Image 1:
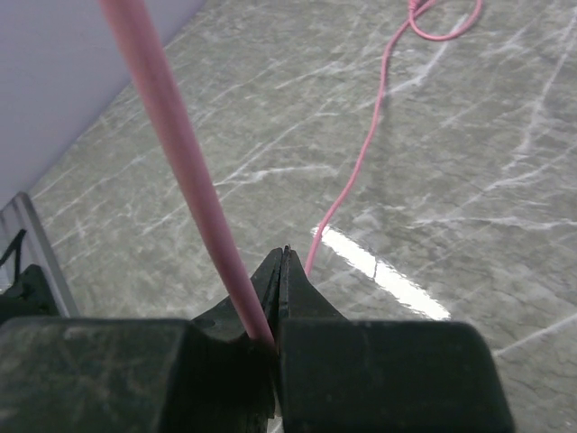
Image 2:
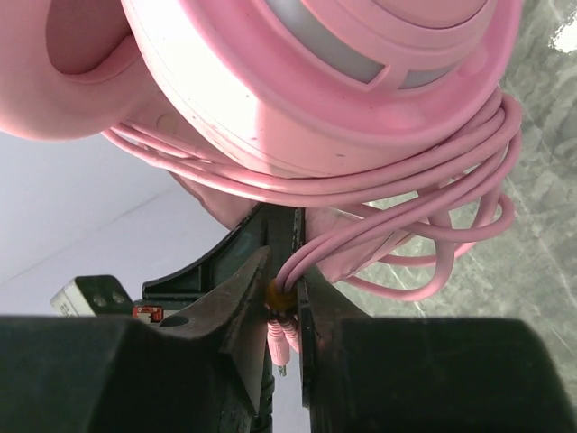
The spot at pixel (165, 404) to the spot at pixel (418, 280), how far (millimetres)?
Approximately 422 mm.
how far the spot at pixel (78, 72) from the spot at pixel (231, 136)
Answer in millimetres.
Approximately 65 mm.
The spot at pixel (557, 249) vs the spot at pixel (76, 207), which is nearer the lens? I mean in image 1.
The spot at pixel (557, 249).
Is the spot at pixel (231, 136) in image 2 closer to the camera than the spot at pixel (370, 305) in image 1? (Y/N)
Y.
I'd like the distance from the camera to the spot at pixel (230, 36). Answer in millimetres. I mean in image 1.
Approximately 555 mm.
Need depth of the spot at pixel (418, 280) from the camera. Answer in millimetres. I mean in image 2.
Approximately 427 mm.
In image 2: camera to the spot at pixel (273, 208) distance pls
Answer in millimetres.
Approximately 229 mm.
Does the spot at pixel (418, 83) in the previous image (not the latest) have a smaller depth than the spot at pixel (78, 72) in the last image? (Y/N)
N.
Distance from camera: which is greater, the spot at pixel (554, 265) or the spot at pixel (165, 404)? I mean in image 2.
The spot at pixel (554, 265).
